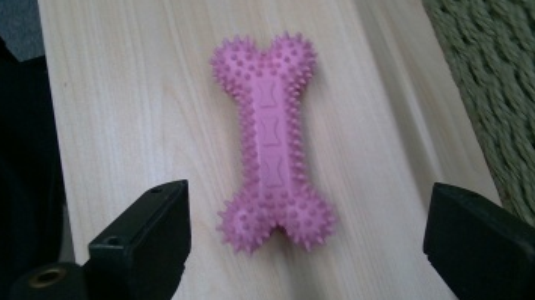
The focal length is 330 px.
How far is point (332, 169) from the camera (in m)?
0.188
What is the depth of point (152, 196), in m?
0.086
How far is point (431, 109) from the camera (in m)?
0.195
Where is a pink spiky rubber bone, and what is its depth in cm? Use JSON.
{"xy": [262, 77], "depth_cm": 17.0}
